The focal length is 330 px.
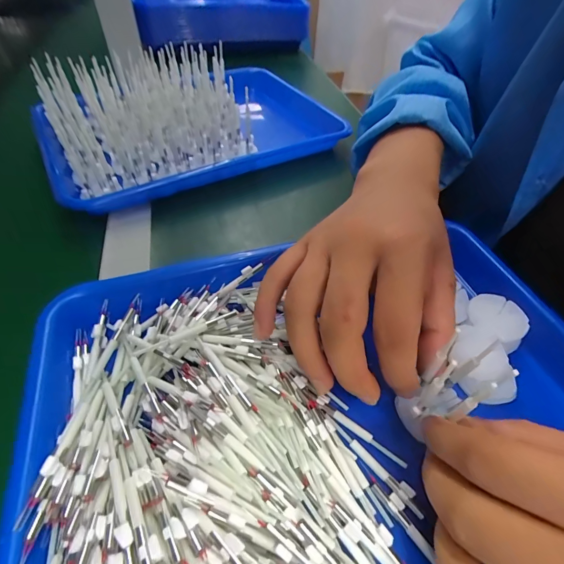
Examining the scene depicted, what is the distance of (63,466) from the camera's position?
15.9cm

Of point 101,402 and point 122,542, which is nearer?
point 122,542

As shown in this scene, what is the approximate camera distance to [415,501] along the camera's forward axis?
0.173 m

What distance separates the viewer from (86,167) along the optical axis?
0.310m

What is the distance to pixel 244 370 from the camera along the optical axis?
20.0 cm

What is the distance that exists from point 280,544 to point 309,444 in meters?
0.047

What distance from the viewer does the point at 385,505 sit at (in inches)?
6.81

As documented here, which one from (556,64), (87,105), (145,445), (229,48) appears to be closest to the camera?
(145,445)

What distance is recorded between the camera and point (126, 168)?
0.319 meters

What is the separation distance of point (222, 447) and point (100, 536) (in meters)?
0.058

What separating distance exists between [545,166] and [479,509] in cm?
21.3

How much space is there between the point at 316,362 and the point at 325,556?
87 millimetres

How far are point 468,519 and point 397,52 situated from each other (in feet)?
7.712

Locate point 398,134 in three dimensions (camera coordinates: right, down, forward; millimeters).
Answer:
(95, -120, 272)

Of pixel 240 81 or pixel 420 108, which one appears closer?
pixel 420 108

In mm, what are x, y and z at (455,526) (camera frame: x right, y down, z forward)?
(68, 95, 130)

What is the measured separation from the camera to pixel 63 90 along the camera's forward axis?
0.379 m

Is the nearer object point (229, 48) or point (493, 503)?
point (493, 503)

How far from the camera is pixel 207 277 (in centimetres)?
24.7

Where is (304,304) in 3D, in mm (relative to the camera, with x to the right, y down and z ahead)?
(12, 12, 184)

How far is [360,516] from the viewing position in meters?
0.165

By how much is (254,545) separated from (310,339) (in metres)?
0.097

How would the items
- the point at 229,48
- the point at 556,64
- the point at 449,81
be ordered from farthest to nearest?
the point at 229,48, the point at 449,81, the point at 556,64
